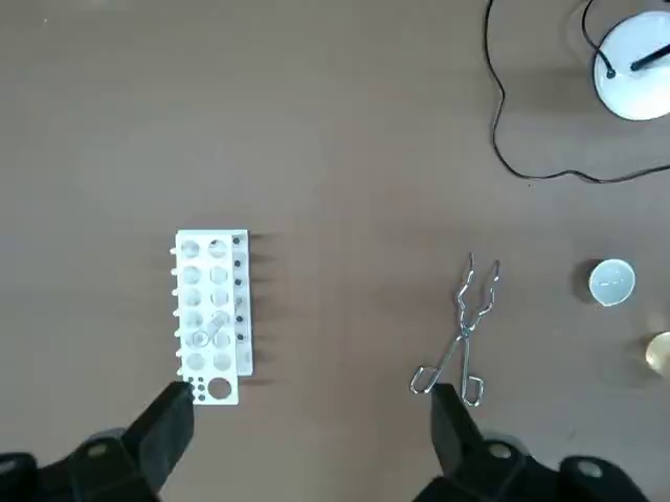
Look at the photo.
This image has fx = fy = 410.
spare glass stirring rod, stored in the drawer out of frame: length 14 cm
What's the camera depth reading for the white test-tube rack at pixel x=213, y=317 (centimeters)?
About 50.7 cm
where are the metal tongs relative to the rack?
The tongs are to the right of the rack on the same flat surface.
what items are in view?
A white tube rack, metal crucible tongs, two small round cups, a round white base with a black cable, and black gripper fingers.
Please tell me how long the white test-tube rack at pixel x=213, y=317 is. Answer in centimeters.
About 22.4 cm
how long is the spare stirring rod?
14 cm
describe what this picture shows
A top-down view of a brownish-grey work surface with some lab gear spread out on it and a robot's black gripper fingers at the bottom edge.
